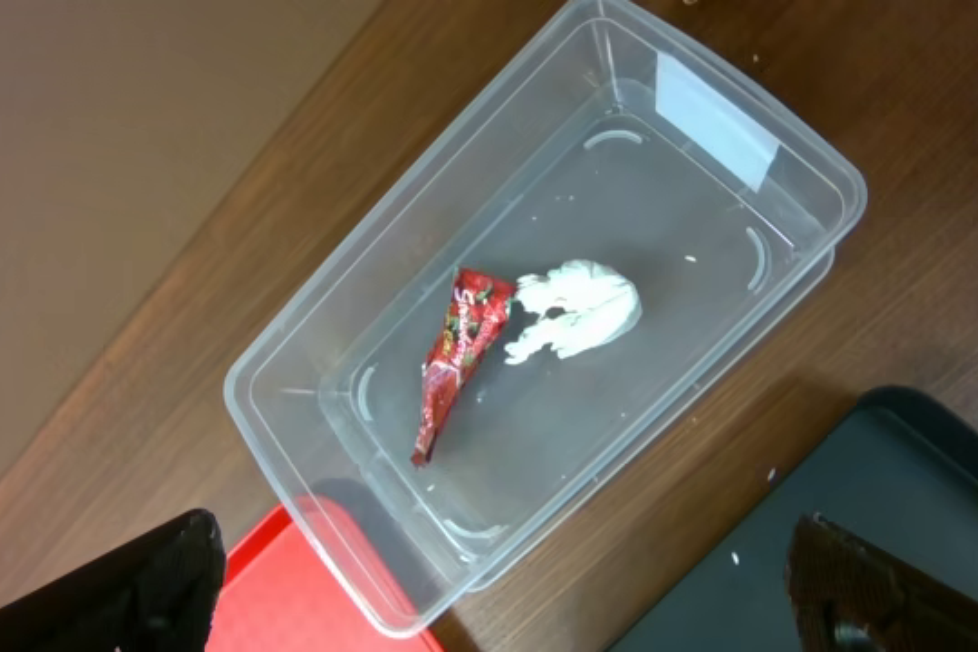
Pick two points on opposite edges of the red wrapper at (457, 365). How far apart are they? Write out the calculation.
Physical span ≈ 13.1 cm
Edge pixels: (422, 464), (489, 276)
Span in the image = √((489 - 422)² + (464 - 276)²) = 200 px
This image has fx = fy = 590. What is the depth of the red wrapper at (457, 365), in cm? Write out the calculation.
Distance from the camera = focal length · physical span / span in the image = 590 · 13.1 / 200 = 38.6 cm
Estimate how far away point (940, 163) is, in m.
0.34
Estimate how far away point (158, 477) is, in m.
0.48
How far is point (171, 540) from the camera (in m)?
0.08
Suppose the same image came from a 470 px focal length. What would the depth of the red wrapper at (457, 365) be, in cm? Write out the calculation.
Distance from the camera = focal length · physical span / span in the image = 470 · 13.1 / 200 = 30.8 cm
